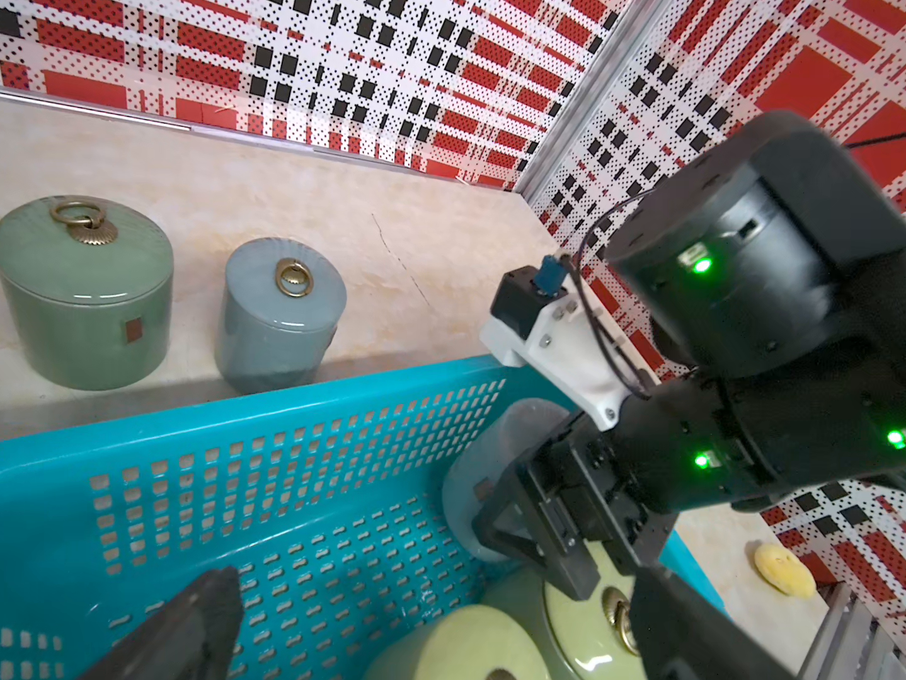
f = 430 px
- If a vertical line is drawn on the image halfway between the pale grey-blue tea canister at (476, 461) and the green canister at (84, 290), is the pale grey-blue tea canister at (476, 461) to its right or left?
- Right
- If this shot were printed on clear film and looked at from the front, would the pale grey-blue tea canister at (476, 461) appear on the right or left of the green canister at (84, 290)?
- Right
- Rotate this image 180 degrees: would the green canister at (84, 290) then appear higher than the pale grey-blue tea canister at (476, 461)?
- No
